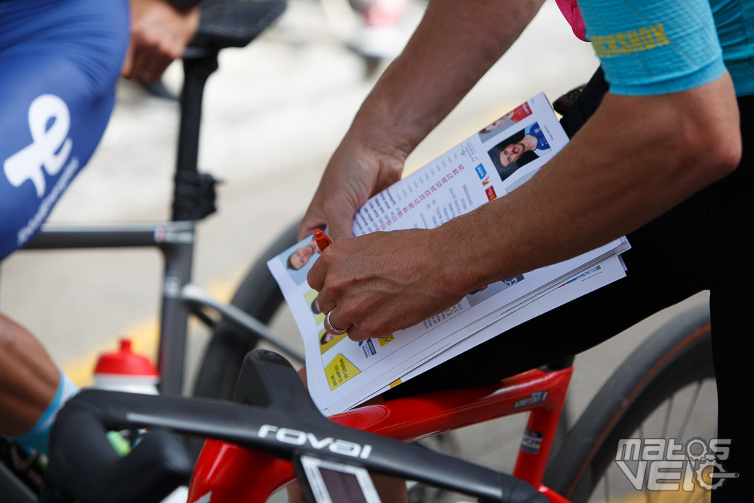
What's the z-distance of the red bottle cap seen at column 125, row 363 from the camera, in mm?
1197 mm.
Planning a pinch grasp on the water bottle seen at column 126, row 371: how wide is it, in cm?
6.7 cm.
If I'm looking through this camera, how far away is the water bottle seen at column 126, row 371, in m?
1.196 m.
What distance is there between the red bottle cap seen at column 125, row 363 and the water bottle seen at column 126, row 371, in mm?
9 mm.
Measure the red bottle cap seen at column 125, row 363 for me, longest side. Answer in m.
0.065 m.
